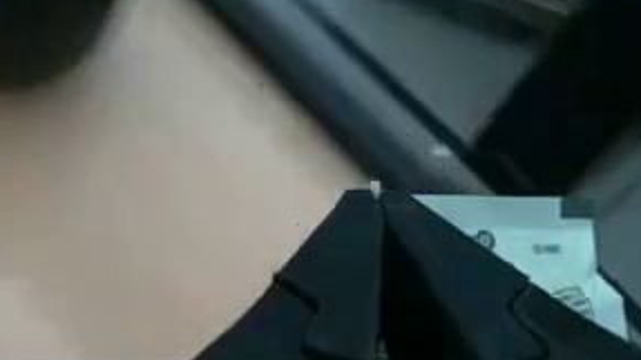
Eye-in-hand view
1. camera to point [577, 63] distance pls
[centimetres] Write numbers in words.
One hundred forty-eight centimetres
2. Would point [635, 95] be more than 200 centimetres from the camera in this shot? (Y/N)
N
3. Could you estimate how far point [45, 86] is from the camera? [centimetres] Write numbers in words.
Thirty-two centimetres
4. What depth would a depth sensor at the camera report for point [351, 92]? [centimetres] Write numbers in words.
Thirty-seven centimetres
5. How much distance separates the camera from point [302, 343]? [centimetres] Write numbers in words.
Six centimetres
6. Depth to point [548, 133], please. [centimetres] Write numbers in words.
One hundred fifty-nine centimetres
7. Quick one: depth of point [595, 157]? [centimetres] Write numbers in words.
One hundred fifty-three centimetres
